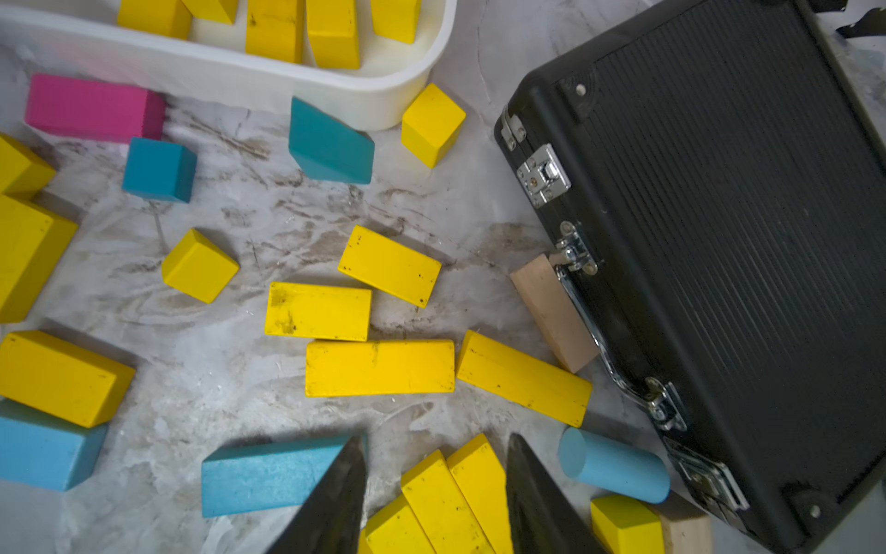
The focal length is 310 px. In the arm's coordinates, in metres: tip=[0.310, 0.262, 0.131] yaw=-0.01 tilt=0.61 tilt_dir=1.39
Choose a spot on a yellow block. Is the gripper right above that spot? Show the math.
Yellow block: at (496, 368)
Going straight down, the gripper lands at: (418, 385)
Error right in the picture ≈ 0.051 m
Error up in the picture ≈ 0.010 m
Picture right, in the arm's axes = (cos(yaw), sin(yaw)) = (cos(-0.01), sin(-0.01)) = (1.000, -0.010)
Picture up, in the arm's axes = (-sin(yaw), cos(yaw)) = (0.010, 1.000)
Move = error right · picture right + error up · picture up = 0.051 · (1.000, -0.010) + 0.010 · (0.010, 1.000) = (0.051, 0.009) m
New position = tip + move = (0.310, 0.262) + (0.051, 0.009) = (0.361, 0.271) m
Length of the move = √(0.051² + 0.009²) = 0.052 m
Lined up (within 0.02 m)? 0.052 ≥ 0.02, so no
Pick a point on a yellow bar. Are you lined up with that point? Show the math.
Yellow bar: at (389, 366)
Going straight down, the gripper lands at: (418, 385)
Error right in the picture ≈ -0.018 m
Error up in the picture ≈ 0.012 m
Picture right, in the arm's axes = (cos(yaw), sin(yaw)) = (cos(-0.01), sin(-0.01)) = (1.000, -0.010)
Picture up, in the arm's axes = (-sin(yaw), cos(yaw)) = (0.010, 1.000)
Move = error right · picture right + error up · picture up = -0.018 · (1.000, -0.010) + 0.012 · (0.010, 1.000) = (-0.018, 0.012) m
New position = tip + move = (0.310, 0.262) + (-0.018, 0.012) = (0.292, 0.274) m
Length of the move = √((-0.018)² + 0.012²) = 0.022 m
Lined up (within 0.02 m)? 0.022 ≥ 0.02, so no
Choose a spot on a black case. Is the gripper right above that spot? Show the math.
Black case: at (690, 145)
Going straight down, the gripper lands at: (418, 385)
Error right in the picture ≈ 0.152 m
Error up in the picture ≈ 0.134 m
Picture right, in the arm's axes = (cos(yaw), sin(yaw)) = (cos(-0.01), sin(-0.01)) = (1.000, -0.010)
Picture up, in the arm's axes = (-sin(yaw), cos(yaw)) = (0.010, 1.000)
Move = error right · picture right + error up · picture up = 0.152 · (1.000, -0.010) + 0.134 · (0.010, 1.000) = (0.153, 0.132) m
New position = tip + move = (0.310, 0.262) + (0.153, 0.132) = (0.463, 0.394) m
Length of the move = √(0.153² + 0.132²) = 0.202 m
Lined up (within 0.02 m)? 0.202 ≥ 0.02, so no
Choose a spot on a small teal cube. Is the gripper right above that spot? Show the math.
Small teal cube: at (161, 164)
Going straight down, the gripper lands at: (418, 385)
Error right in the picture ≈ -0.154 m
Error up in the picture ≈ 0.120 m
Picture right, in the arm's axes = (cos(yaw), sin(yaw)) = (cos(-0.01), sin(-0.01)) = (1.000, -0.010)
Picture up, in the arm's axes = (-sin(yaw), cos(yaw)) = (0.010, 1.000)
Move = error right · picture right + error up · picture up = -0.154 · (1.000, -0.010) + 0.120 · (0.010, 1.000) = (-0.153, 0.122) m
New position = tip + move = (0.310, 0.262) + (-0.153, 0.122) = (0.157, 0.384) m
Length of the move = √((-0.153)² + 0.122²) = 0.196 m
Lined up (within 0.02 m)? 0.196 ≥ 0.02, so no
